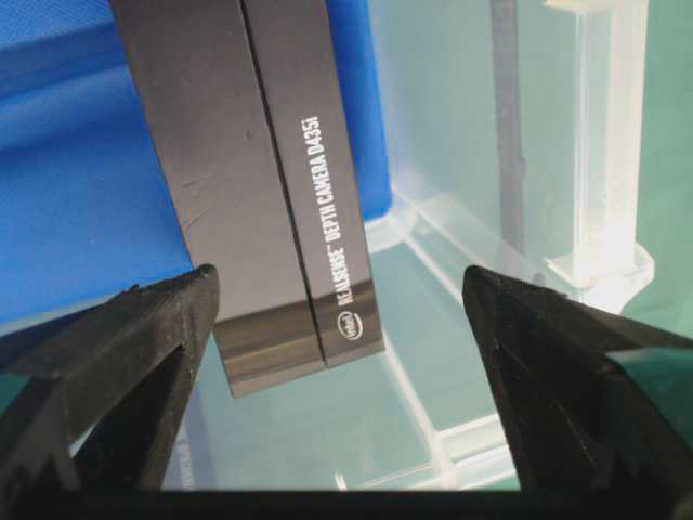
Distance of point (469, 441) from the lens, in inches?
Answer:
around 8.0 inches
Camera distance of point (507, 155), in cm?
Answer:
around 21.4 centimetres
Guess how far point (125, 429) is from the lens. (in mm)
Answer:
around 132 millimetres
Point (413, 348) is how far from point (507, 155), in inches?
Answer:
around 2.9 inches
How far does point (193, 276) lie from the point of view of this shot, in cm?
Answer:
around 15.9 centimetres
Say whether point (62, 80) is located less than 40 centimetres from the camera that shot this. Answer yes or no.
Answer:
yes
